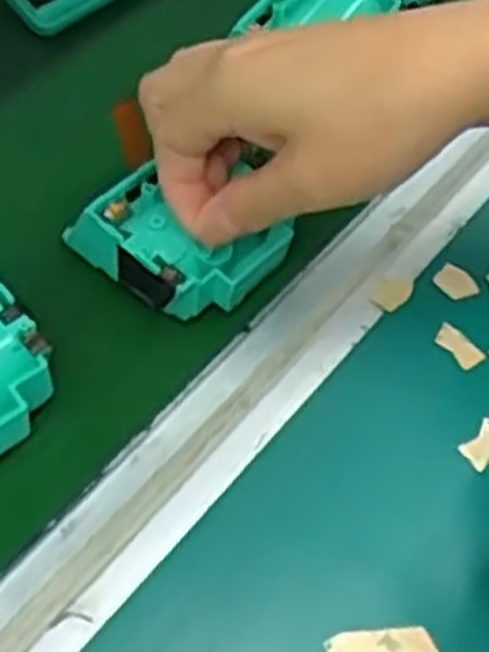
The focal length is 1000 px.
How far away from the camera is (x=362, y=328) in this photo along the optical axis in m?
0.413

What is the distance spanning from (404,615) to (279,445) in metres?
0.075

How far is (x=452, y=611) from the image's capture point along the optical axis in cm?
35.4

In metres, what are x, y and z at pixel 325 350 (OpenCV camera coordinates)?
(0.033, 0.010, 0.406)

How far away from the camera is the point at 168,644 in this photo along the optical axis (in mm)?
342

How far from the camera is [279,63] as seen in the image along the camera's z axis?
330 mm

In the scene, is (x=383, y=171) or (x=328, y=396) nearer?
(x=383, y=171)

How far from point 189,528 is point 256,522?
0.024m

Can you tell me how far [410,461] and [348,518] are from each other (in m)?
0.035

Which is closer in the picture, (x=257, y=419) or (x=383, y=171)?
(x=383, y=171)

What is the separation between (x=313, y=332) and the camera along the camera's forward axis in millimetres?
411

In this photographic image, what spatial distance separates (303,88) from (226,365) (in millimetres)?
125

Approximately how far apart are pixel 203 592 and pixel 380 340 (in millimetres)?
123

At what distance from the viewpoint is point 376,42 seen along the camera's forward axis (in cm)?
32.5

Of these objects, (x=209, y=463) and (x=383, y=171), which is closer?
(x=383, y=171)

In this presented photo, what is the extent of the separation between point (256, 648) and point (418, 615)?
57 millimetres

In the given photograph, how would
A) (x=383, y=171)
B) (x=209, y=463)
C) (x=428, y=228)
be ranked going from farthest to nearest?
(x=428, y=228) > (x=209, y=463) > (x=383, y=171)

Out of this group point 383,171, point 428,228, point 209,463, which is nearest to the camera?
point 383,171

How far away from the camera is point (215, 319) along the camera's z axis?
41.8 cm

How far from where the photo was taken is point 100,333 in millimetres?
420

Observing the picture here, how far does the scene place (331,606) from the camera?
353 mm

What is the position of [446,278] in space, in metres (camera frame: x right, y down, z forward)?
(0.086, -0.020, 0.424)

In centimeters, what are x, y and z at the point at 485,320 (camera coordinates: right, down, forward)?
(10.1, -0.2, 41.6)
